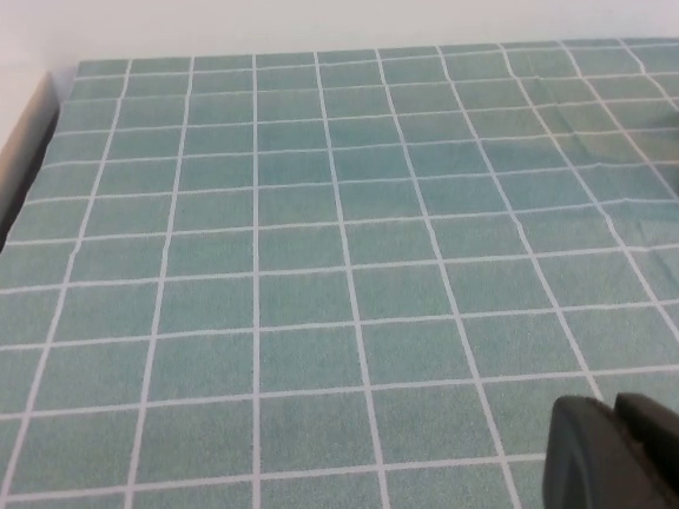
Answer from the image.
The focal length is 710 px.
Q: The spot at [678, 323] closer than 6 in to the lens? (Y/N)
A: N
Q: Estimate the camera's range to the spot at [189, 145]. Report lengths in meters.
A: 0.465 m
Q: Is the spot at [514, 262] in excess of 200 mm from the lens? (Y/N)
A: Y
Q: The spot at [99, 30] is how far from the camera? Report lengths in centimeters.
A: 54.9 cm
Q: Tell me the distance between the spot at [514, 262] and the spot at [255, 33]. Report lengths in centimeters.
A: 30.4 cm
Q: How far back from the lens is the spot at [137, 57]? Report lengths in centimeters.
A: 56.6 cm
